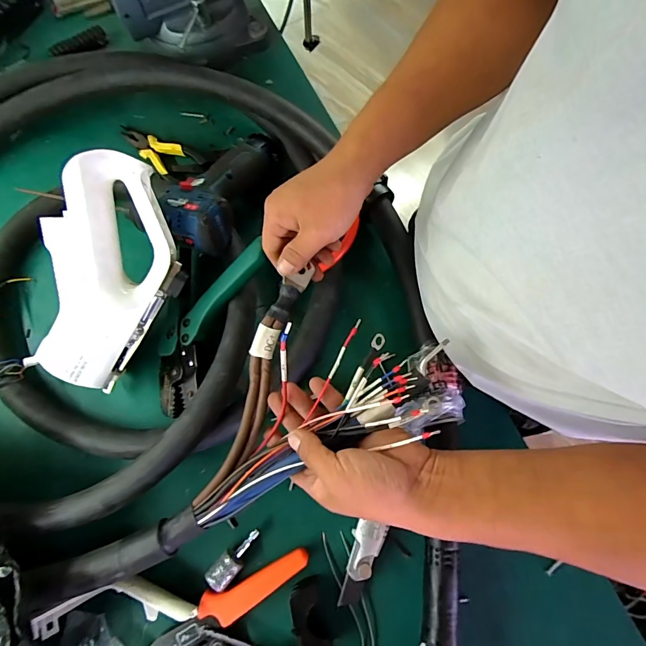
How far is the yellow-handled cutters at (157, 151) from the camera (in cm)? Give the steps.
Opposite edges: (121, 129), (206, 164)
Physical size ≈ 12.5 cm
Size in pixels = √((206 − 121)² + (164 − 129)²) = 92 px
Focal length ≈ 390 px
Distance = focal length × physical size / size in pixels = 390 × 12.5 / 92 = 53.0 cm
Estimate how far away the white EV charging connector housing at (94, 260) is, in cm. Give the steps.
Opposite edges: (125, 153), (97, 390)
Physical size ≈ 24.3 cm
Size in pixels = √((125 − 97)² + (390 − 153)²) = 239 px
Distance = focal length × physical size / size in pixels = 390 × 24.3 / 239 = 39.7 cm
